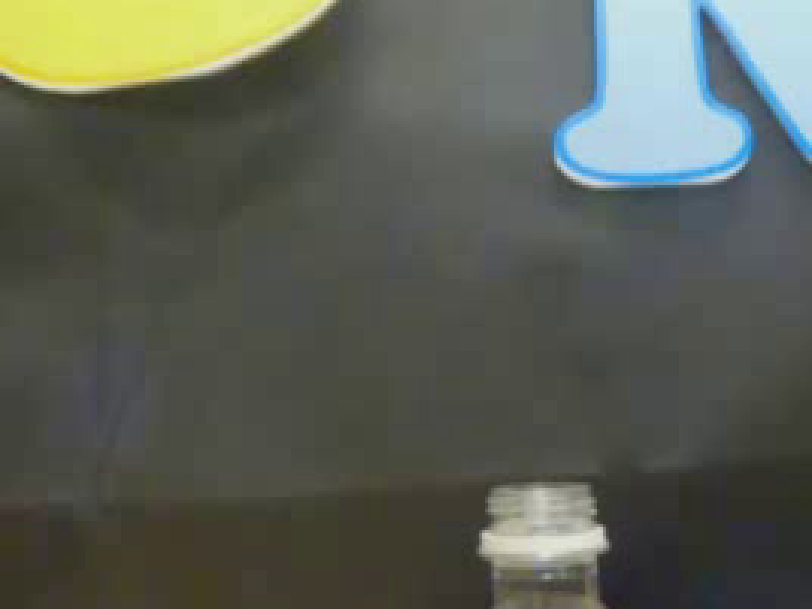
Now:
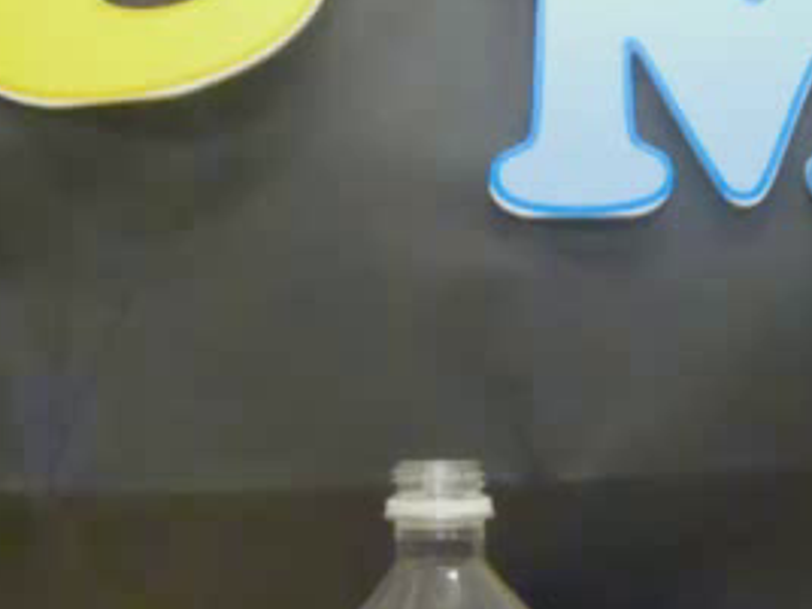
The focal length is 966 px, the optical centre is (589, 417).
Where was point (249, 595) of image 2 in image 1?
[318, 602]
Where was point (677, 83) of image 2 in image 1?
[750, 38]
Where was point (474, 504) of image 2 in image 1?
[583, 537]
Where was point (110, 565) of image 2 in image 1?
[167, 575]
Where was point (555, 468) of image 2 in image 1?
[641, 457]
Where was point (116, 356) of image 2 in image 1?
[162, 354]
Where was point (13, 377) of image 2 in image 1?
[53, 381]
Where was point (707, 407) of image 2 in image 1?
[800, 387]
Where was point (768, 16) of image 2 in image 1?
out of view
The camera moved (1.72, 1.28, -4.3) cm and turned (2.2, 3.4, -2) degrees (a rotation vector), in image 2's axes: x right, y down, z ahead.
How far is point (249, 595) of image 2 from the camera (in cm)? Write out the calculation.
Match in image 1: (318, 602)
Lens distortion: too large to triangulate
Depth ≈ 60.0 cm
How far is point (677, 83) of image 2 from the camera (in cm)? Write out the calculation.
Match in image 1: (750, 38)
Lens distortion: too large to triangulate
Depth ≈ 62.8 cm
